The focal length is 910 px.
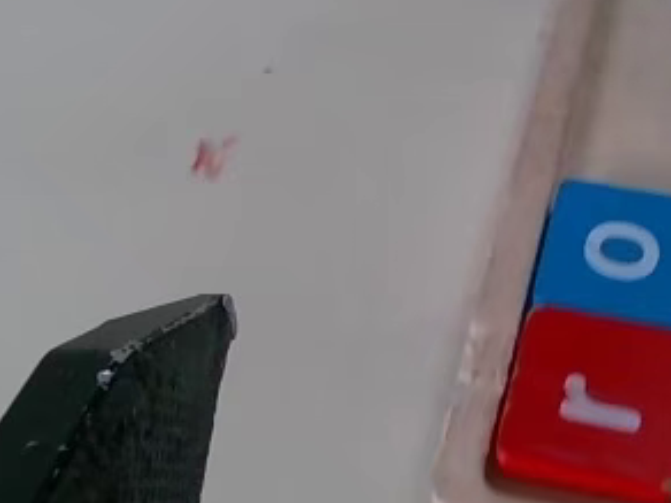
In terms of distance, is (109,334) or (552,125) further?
(552,125)

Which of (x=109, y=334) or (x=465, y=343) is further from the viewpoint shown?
(x=465, y=343)

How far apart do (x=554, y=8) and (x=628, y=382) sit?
0.113 m

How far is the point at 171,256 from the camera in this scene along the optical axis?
0.197 meters

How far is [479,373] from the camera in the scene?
163 mm

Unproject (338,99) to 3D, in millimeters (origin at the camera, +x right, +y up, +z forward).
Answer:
(1, 36, 217)

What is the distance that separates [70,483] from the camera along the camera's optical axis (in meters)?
0.068

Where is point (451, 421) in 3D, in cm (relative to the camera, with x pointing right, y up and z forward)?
(2.1, -3.0, 15.9)

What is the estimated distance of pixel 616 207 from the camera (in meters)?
0.175

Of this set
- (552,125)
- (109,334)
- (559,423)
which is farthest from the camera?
(552,125)

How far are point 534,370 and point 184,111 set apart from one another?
0.361 feet

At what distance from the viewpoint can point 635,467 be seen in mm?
144

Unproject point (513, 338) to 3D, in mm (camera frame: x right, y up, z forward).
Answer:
(33, -16, 166)

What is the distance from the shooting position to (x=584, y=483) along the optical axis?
0.145m

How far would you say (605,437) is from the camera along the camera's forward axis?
147mm

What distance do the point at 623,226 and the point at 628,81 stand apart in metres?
0.049

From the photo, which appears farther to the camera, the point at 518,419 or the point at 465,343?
the point at 465,343

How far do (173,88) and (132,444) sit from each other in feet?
0.528

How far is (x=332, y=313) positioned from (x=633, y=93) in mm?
86

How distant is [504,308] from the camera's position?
170 mm

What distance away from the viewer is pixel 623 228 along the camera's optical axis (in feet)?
0.562

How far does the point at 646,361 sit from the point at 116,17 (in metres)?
0.164

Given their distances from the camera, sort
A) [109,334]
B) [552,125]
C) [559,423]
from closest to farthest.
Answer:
[109,334]
[559,423]
[552,125]
